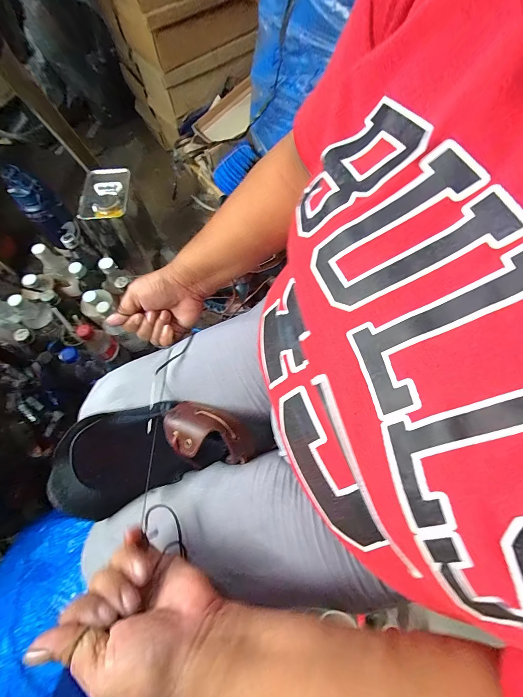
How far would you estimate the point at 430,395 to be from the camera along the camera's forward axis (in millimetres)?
134

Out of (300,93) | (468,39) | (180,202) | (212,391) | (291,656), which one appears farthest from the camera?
(180,202)

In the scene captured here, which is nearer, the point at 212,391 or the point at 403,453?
the point at 403,453

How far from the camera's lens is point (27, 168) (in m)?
1.228

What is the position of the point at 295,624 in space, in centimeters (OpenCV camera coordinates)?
(2.3, 18.8, 21.3)

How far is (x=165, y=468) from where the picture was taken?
335mm

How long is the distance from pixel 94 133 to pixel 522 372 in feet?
4.667

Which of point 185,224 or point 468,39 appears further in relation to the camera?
point 185,224

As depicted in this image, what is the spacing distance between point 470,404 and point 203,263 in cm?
30.9

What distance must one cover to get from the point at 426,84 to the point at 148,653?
0.334 m

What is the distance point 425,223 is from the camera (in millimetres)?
139

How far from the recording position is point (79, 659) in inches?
7.70

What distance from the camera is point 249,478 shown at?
31.4 cm

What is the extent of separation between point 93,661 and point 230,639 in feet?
0.276

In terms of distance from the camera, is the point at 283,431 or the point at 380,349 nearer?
the point at 380,349

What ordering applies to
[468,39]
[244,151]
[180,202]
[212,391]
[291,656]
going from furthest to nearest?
[180,202] > [244,151] > [212,391] > [291,656] > [468,39]

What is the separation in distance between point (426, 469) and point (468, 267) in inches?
3.40

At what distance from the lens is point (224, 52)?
818mm

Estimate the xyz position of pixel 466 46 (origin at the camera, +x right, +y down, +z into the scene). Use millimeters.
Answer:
(80, -118, 121)

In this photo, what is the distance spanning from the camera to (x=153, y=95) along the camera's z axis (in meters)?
0.873

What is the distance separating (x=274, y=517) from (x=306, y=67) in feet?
2.305

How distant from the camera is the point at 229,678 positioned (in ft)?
0.612

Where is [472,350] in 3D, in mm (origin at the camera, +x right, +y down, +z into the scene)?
(86, 1, 126)
